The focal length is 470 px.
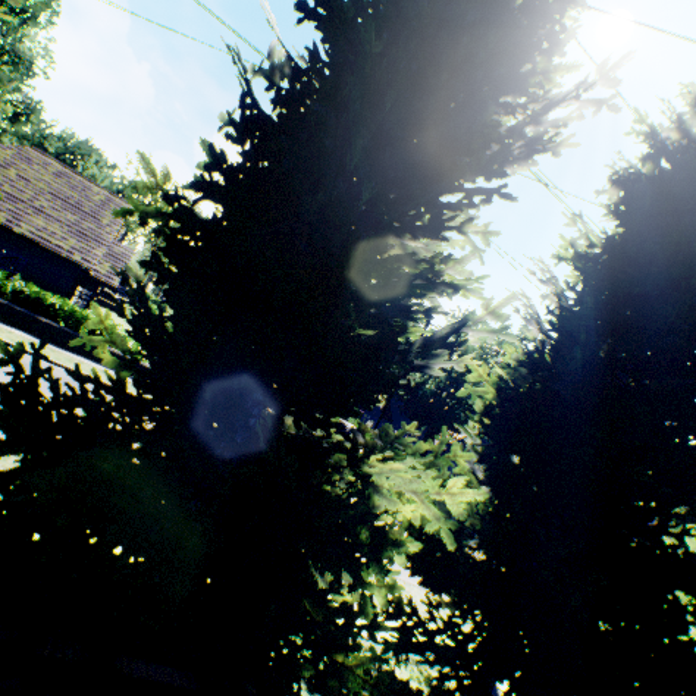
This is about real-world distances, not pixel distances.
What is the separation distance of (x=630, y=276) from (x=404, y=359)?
456cm

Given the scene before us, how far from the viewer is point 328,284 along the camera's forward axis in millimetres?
4229

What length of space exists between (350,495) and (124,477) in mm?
2066

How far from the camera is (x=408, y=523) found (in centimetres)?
734

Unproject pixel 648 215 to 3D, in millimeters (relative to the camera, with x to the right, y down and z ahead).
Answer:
(4725, -2112, 7686)

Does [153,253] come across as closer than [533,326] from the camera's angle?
Yes

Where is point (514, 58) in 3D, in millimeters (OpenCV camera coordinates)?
(1585, -2781, 4517)

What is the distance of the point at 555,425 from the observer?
21.8 feet

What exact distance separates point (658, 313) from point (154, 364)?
24.0ft

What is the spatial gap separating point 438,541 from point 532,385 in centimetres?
314

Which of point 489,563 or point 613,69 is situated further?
point 489,563

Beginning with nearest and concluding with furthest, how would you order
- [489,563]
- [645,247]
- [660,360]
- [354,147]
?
[354,147], [489,563], [660,360], [645,247]

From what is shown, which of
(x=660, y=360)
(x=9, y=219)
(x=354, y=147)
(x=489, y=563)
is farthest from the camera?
(x=9, y=219)

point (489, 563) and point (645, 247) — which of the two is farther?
point (645, 247)

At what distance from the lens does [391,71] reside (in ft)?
14.7

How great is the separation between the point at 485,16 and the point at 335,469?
4403mm

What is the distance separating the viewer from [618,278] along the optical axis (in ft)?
24.1

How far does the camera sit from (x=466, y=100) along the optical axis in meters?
4.37

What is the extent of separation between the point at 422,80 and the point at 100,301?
51753mm

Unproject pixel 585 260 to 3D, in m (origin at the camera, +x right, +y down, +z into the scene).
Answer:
(3.86, -1.44, 7.92)

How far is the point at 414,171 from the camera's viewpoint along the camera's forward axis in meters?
5.00

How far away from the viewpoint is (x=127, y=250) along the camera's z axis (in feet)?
80.0

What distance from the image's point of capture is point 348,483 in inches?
190
